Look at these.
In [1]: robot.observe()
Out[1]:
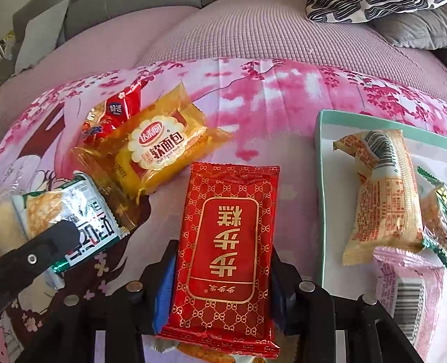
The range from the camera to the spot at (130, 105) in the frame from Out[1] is 16.7 cm.
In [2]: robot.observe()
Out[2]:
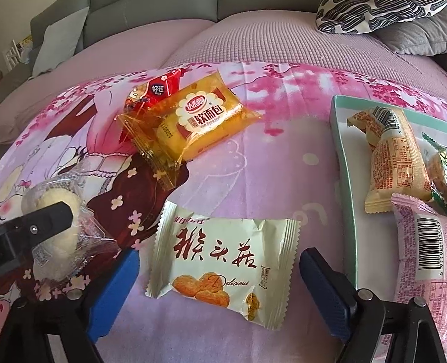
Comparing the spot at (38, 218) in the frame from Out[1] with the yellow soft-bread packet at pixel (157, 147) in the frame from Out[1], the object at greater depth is the yellow soft-bread packet at pixel (157, 147) in the frame from Out[1].
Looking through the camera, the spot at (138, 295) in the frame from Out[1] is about 7.0 cm away.
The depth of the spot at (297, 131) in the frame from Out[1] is 17.7 cm.
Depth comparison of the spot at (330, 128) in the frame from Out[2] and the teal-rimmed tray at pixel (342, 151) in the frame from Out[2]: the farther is the spot at (330, 128) in the frame from Out[2].
